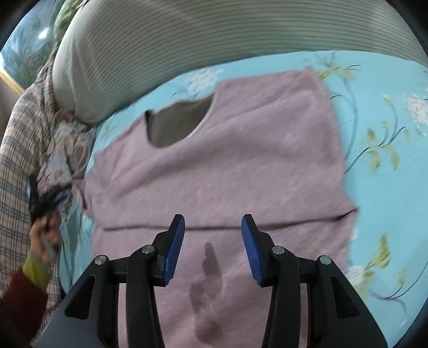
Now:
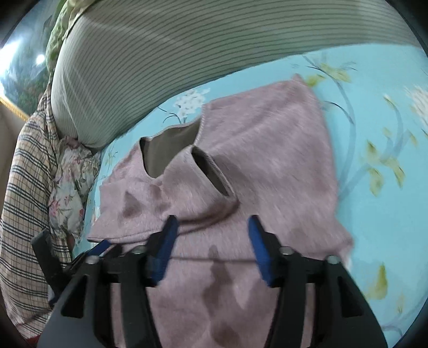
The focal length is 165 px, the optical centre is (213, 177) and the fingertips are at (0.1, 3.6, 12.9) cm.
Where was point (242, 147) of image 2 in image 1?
[255, 122]
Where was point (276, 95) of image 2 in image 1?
[289, 81]
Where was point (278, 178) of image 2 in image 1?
[291, 150]
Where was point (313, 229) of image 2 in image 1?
[324, 195]
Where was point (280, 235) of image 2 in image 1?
[291, 200]
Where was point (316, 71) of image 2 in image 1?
[324, 67]
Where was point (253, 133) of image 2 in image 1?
[267, 111]
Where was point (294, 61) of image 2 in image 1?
[304, 56]
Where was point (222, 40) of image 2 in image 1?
[240, 27]
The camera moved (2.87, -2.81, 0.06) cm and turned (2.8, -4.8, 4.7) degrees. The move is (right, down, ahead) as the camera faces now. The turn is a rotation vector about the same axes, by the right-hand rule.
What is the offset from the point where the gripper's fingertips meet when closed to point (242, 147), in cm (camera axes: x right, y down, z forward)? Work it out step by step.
Match in image 1: (255, 122)
Lens distortion: too large to triangulate
Depth by eye ≈ 17.3 cm
Right of the camera = (x - centre x) * depth / focal length = (242 - 213) * 17.3 / 165 = 3.0 cm
Down from the camera = (y - centre y) * depth / focal length = (147 - 177) * 17.3 / 165 = -3.1 cm
From the fingertips = (right, down, depth) - fingertips = (3.0, -3.1, 17.3) - (0.1, 3.6, 12.9) = (2.9, -6.7, 4.4) cm
Between the fingers? no
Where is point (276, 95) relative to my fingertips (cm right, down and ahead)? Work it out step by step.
Match in image 1: (289, 81)
Lens distortion: too large to triangulate
Depth by eye ≈ 17.4 cm
Right of the camera ≈ 7.7 cm
Down from the camera ≈ -10.0 cm
From the fingertips = (right, down, depth) - fingertips = (7.7, -10.0, 17.4) - (0.1, 3.6, 12.9) = (7.6, -13.6, 4.5) cm
Between the fingers? no
